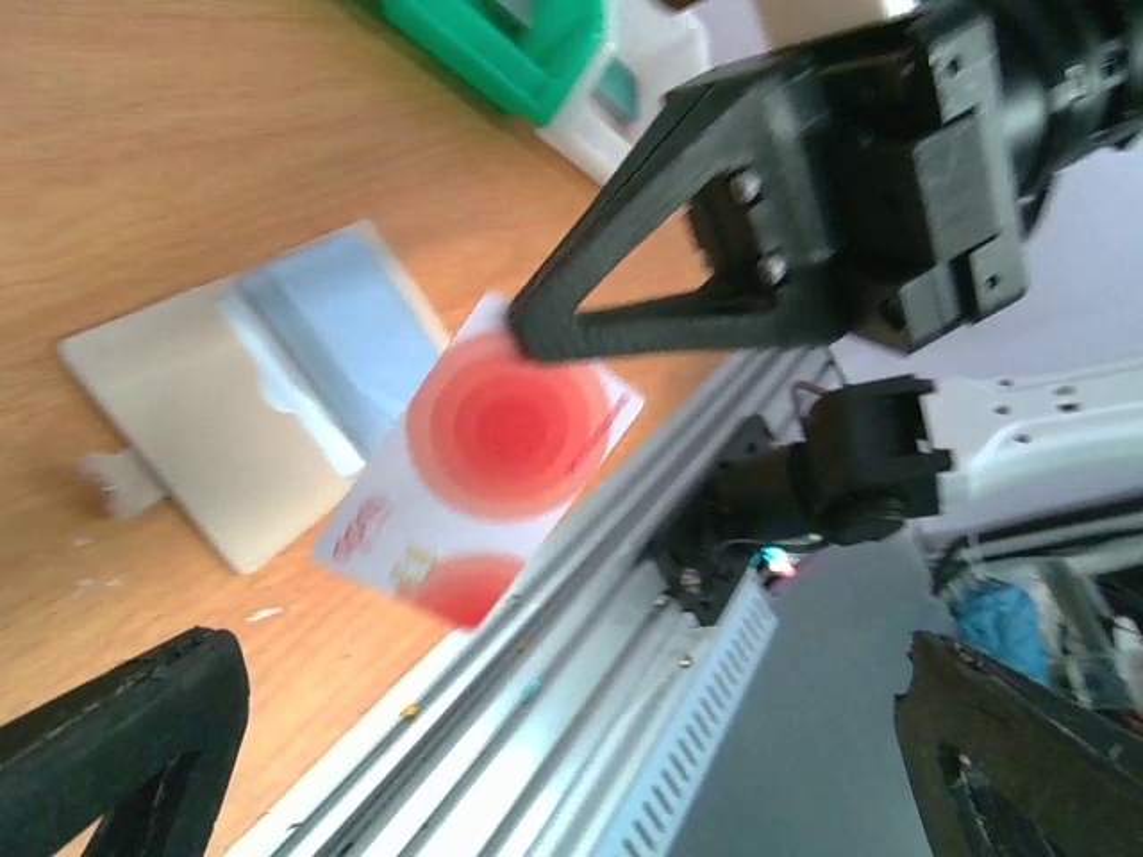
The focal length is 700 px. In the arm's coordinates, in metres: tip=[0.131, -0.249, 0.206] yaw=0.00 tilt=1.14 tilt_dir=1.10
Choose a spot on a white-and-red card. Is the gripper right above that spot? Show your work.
White-and-red card: pixel (493, 447)
Where the gripper would land: (139, 734)
Offset right in the image ≈ 0.029 m
Offset up in the image ≈ 0.066 m
Image right, in the arm's axes = (cos(yaw), sin(yaw)) = (cos(0.00), sin(0.00)) = (1.000, 0.000)
Image up, in the arm's axes = (-sin(yaw), cos(yaw)) = (0.000, 1.000)
Move = offset right × image right + offset up × image up = 0.029 × (1.000, 0.000) + 0.066 × (0.000, 1.000) = (0.029, 0.066) m
Target = tip + move = (0.131, -0.249) + (0.029, 0.066) = (0.160, -0.183) m
Distance to move = √(0.029² + 0.066²) = 0.072 m
Lined up (within 0.02 m)? 0.072 ≥ 0.02, so no
